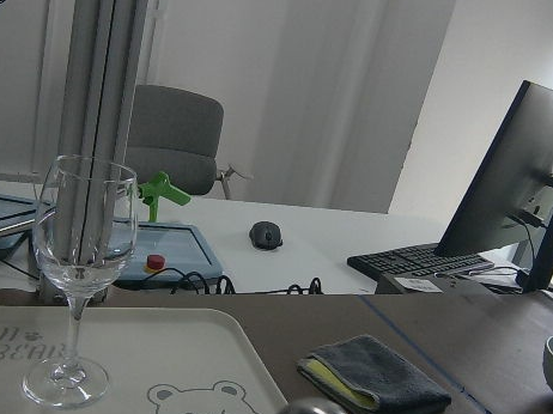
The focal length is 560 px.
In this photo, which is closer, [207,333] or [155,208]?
[207,333]

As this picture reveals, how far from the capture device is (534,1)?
93.78 inches

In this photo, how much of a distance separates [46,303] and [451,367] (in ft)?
1.555

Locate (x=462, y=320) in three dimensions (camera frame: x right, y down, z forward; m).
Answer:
(0.275, 0.167, 0.817)

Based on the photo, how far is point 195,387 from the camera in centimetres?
51.2

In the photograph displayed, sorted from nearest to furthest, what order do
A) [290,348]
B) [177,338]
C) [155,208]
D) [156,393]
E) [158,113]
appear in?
[156,393], [177,338], [290,348], [155,208], [158,113]

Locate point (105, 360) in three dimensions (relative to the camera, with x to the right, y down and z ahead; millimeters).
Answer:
(-161, 145, 519)

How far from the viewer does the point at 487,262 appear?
4.711ft

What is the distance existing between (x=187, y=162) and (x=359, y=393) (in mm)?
2029

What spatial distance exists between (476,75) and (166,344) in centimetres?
218.6

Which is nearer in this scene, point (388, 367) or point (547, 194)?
point (388, 367)

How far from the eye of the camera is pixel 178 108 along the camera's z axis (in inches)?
95.64

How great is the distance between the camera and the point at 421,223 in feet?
5.658

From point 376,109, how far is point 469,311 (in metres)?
1.827

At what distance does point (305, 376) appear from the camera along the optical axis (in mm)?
576

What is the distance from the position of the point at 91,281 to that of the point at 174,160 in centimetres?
206.5

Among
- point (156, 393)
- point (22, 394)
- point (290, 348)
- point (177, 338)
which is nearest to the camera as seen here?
point (22, 394)

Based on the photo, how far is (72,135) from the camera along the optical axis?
21.35 inches

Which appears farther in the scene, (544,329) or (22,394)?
(544,329)

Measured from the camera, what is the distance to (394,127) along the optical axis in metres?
2.471

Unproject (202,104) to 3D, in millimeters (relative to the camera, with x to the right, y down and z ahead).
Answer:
(-324, -450, 2474)

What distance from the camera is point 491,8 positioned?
2.297m
